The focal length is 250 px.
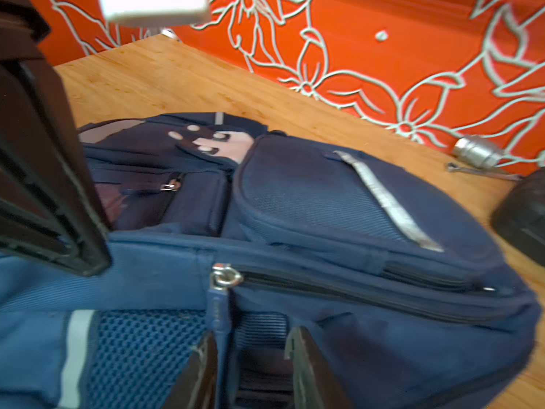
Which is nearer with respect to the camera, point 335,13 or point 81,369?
point 81,369

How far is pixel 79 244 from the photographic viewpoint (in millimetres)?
99

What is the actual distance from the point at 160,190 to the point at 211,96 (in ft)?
1.288

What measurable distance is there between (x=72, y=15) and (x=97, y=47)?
7.8 cm

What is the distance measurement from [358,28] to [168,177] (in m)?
0.475

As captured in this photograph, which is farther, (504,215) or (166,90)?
(166,90)

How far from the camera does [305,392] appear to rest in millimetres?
77

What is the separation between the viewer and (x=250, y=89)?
55.5cm

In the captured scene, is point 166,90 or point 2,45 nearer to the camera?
point 2,45

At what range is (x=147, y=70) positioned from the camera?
0.551 metres

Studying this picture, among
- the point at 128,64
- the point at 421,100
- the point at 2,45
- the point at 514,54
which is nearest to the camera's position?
the point at 2,45

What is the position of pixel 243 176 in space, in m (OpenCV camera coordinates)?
(-0.021, -0.018, 0.171)

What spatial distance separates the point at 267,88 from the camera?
0.564 m

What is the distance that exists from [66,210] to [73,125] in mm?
32

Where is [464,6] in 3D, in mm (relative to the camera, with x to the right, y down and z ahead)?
(294, -286, 393)

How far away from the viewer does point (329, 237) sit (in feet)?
0.428

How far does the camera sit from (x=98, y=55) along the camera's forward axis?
0.570 m

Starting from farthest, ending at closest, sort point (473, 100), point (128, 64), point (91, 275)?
point (128, 64)
point (473, 100)
point (91, 275)

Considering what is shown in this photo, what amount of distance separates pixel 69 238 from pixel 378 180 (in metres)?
0.197

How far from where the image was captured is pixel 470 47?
16.38 inches

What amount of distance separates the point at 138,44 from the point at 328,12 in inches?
19.66

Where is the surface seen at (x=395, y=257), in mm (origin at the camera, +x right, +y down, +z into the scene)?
(64, 26, 134)

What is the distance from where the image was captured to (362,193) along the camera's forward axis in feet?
0.603
